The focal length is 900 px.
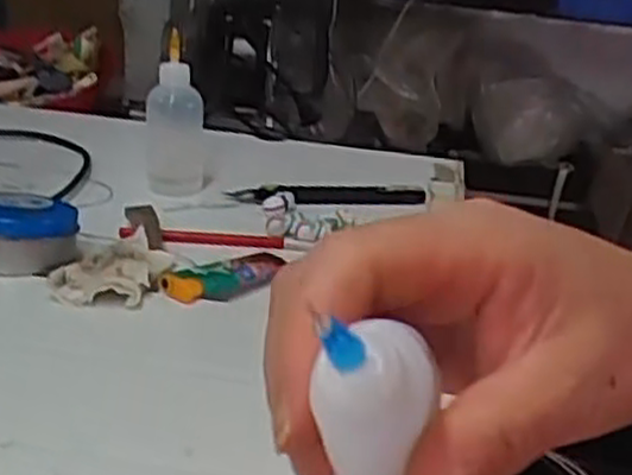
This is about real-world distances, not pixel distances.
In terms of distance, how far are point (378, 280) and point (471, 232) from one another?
0.028 m

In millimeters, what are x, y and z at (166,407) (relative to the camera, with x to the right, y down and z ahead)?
(-61, 70, 369)

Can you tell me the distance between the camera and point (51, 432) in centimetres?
35.1

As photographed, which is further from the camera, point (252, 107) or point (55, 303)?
point (252, 107)

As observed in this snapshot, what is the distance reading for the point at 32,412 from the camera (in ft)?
1.184

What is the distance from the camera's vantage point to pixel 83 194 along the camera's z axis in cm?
60.1

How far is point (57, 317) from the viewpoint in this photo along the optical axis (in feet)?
1.426

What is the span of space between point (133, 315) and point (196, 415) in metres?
0.089

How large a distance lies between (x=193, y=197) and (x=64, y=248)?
0.131 meters

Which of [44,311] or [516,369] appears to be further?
[44,311]

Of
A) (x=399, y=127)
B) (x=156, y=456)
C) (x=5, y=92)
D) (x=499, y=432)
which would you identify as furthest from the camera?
(x=399, y=127)

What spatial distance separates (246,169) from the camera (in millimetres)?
678

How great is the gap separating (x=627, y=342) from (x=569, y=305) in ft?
0.064

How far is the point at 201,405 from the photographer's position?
0.370 metres

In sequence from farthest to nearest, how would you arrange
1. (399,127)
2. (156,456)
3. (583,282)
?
1. (399,127)
2. (156,456)
3. (583,282)

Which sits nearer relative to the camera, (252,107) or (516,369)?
(516,369)

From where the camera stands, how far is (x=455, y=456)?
0.183 m

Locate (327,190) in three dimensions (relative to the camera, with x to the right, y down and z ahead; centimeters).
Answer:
(0.8, -3.2, 60.7)

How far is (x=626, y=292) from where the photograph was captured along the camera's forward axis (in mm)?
225

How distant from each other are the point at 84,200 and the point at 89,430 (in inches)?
10.67

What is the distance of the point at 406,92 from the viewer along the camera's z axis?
2.116 metres

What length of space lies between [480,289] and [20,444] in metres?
0.212

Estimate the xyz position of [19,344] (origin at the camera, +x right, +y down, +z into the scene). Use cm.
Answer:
(-13.6, 4.9, 41.3)
